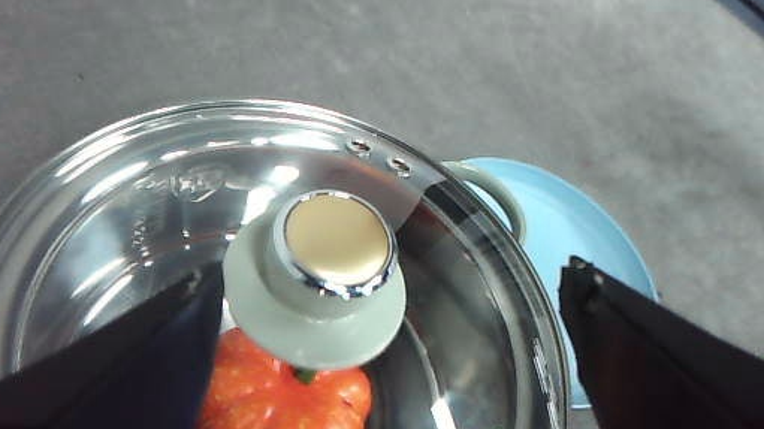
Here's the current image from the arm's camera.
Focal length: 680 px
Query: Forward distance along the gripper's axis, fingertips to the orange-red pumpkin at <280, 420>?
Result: The forward distance from the fingertips along the gripper's pointing direction to the orange-red pumpkin at <280, 420> is 10.5 centimeters.
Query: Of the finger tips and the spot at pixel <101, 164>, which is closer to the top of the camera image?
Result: The spot at pixel <101, 164> is closer to the top edge than the finger tips.
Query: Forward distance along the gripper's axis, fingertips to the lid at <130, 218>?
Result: The forward distance from the fingertips along the gripper's pointing direction to the lid at <130, 218> is 17.4 centimeters.
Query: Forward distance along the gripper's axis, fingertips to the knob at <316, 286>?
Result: The forward distance from the fingertips along the gripper's pointing direction to the knob at <316, 286> is 8.4 centimeters.
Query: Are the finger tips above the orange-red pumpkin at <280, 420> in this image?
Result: Yes.
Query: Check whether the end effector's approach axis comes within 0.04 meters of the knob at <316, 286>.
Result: no
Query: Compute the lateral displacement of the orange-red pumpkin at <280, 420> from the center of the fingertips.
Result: The horizontal offset in the image from the tool tip to the orange-red pumpkin at <280, 420> is 4.6 centimeters to the left.
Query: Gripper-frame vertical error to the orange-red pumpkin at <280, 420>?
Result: For the arm to point straight at the orange-red pumpkin at <280, 420>, its up/down shift in the gripper's frame is 13.1 centimeters down.
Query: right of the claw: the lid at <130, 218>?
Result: no
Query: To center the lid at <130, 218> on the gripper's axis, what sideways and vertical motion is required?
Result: The in-plane displacement from the gripper axis to the lid at <130, 218> amounts to 12.5 centimeters to the left and 7.4 centimeters down.
